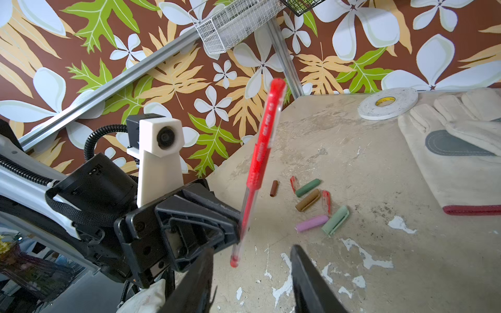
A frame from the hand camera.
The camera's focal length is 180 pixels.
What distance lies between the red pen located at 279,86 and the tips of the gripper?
85 millimetres.
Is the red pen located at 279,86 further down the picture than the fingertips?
No.
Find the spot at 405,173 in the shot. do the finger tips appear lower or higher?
Lower.
